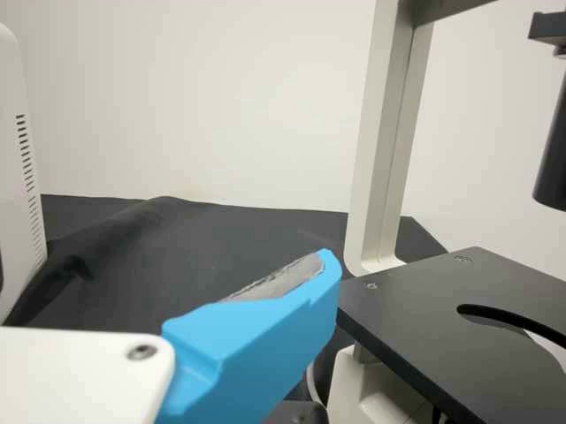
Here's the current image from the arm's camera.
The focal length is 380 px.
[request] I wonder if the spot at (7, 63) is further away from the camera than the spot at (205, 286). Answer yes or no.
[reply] no
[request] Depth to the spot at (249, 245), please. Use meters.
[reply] about 0.866 m
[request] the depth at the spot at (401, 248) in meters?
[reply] about 1.004 m
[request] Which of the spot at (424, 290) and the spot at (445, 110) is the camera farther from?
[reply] the spot at (445, 110)
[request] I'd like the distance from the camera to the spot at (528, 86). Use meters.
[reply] about 1.026 m
